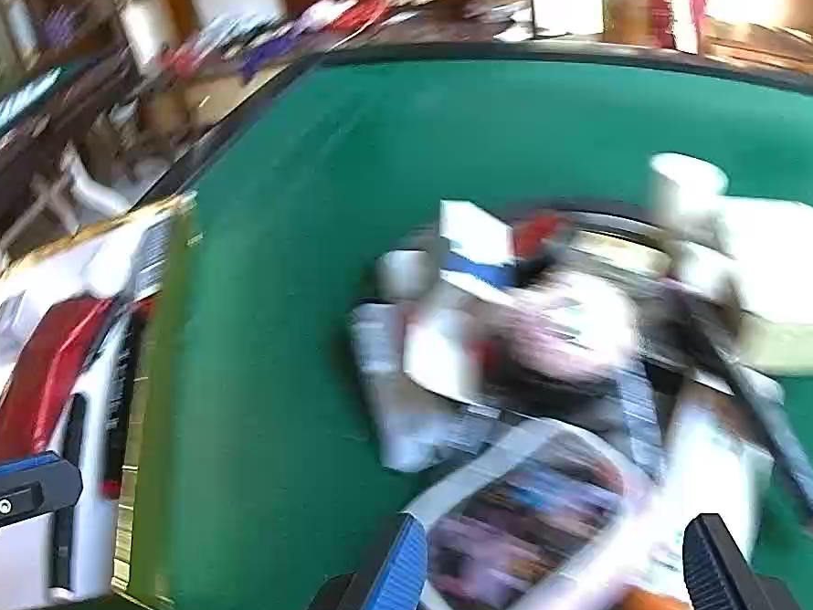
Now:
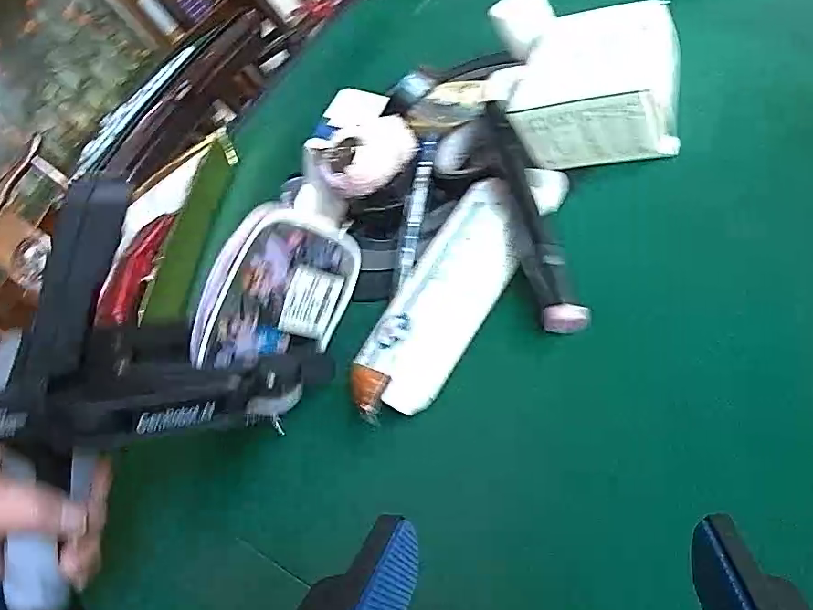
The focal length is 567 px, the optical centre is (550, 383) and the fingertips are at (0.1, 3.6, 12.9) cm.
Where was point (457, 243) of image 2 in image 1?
[703, 442]
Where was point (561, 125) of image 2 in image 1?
out of view
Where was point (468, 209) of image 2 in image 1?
[696, 404]
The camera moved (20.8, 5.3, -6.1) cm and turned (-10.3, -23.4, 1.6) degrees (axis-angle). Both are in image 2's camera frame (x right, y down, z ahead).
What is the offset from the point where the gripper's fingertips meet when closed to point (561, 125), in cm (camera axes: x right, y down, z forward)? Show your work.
Same point in image 1: out of view, so can't triangulate
Depth by eye ≈ 24.4 cm
Right of the camera ≈ 0.5 cm
Down from the camera ≈ -12.0 cm
From the fingertips = (right, down, depth) - fingertips = (0.5, -12.0, 24.4) - (0.1, 3.6, 12.9) = (0.4, -15.6, 11.5) cm
Between the fingers? no
